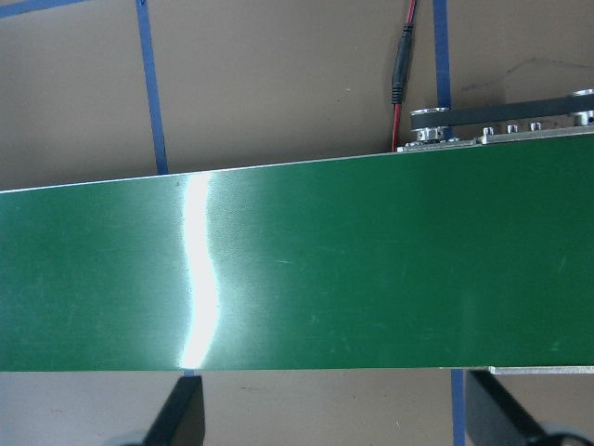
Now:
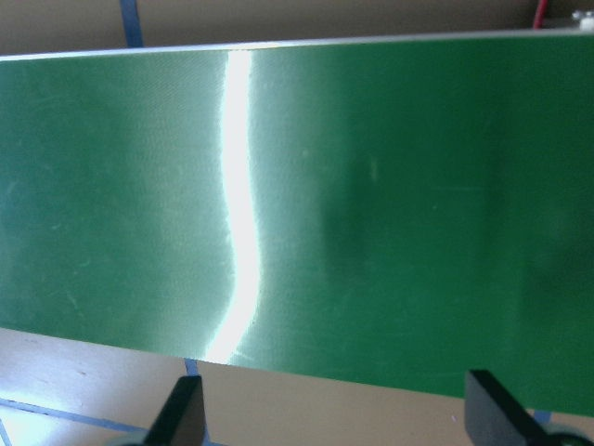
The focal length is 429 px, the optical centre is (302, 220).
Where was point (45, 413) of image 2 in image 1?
out of view
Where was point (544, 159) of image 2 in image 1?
[390, 206]
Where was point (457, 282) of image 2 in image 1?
[360, 281]
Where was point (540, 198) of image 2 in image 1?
[393, 227]
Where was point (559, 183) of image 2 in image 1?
[400, 218]
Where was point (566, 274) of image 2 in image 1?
[416, 268]
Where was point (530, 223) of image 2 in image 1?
[391, 241]
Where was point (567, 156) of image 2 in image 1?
[400, 204]
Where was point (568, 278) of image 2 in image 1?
[417, 270]
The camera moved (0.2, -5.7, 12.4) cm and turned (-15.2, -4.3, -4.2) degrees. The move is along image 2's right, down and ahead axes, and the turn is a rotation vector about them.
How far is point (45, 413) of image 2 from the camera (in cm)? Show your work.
In image 1: out of view, so can't triangulate
Depth by eye ≈ 40.1 cm
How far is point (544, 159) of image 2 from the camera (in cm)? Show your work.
In image 1: (390, 206)
Lens distortion: small
Without the rotation = (390, 206) rotated by (15.2, 4.3, 4.2) degrees = (434, 95)
Shift in x = 434 - 544 = -110 px
Pixels from centre = 434 - 302 = 132 px
Depth = (focal length × move right - pixels from centre × move ahead) / shift = (429 × 0.2 - 132 × 12.4) / (-110) = (85.8 - 1636.8) / (-110) = -1551 / (-110) = 14.1 cm
